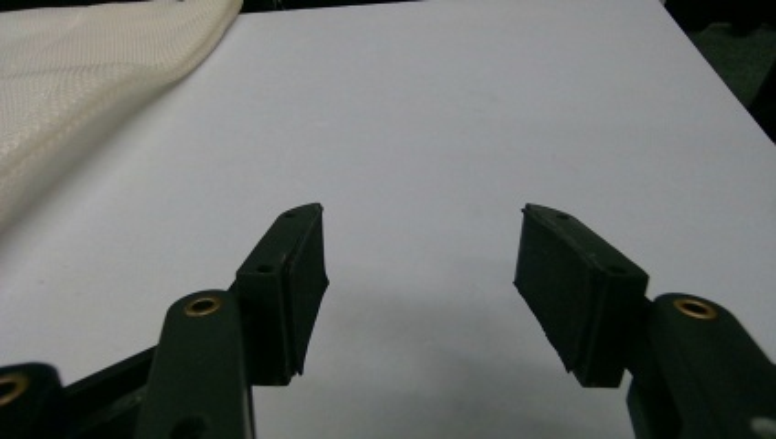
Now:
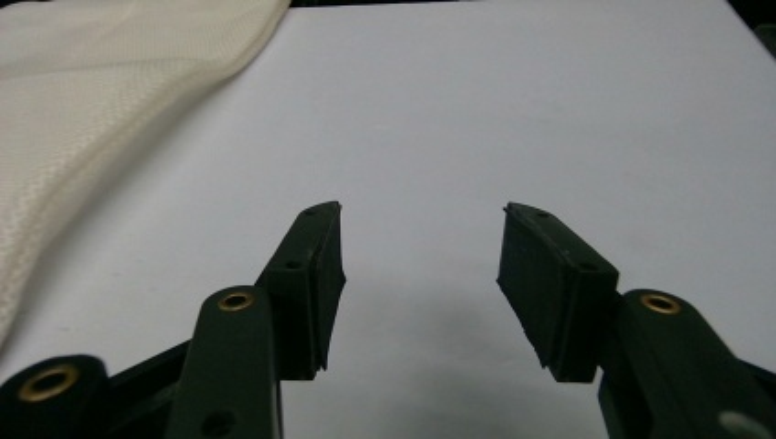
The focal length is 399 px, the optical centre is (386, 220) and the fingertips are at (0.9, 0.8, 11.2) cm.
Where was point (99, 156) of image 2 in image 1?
[25, 162]
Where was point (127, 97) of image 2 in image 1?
[56, 102]
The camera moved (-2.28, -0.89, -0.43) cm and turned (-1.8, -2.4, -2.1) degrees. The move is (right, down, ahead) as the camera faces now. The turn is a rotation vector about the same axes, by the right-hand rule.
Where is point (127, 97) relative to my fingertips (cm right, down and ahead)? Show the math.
Same point in image 1: (56, 102)
Lens distortion: small
Without the rotation = (56, 102) rotated by (1.8, 2.4, 2.1) degrees = (85, 81)
Shift in x = 85 - 127 = -42 px
Pixels from centre = 85 - 386 = -301 px
Depth = (focal length * move right - pixels from centre * move ahead) / shift = (399 * (-2.28) - (-301) * (-0.43)) / (-42) = (-909.72 - 129.43) / (-42) = -1039.15 / (-42) = 24.7 cm
Right of the camera: about -16.2 cm
Down from the camera: about -7.7 cm
From the fingertips = (right, down, depth) - fingertips = (-16.2, -7.7, 24.7) - (0.9, 0.8, 11.2) = (-17.1, -8.5, 13.5) cm
Between the fingers? no
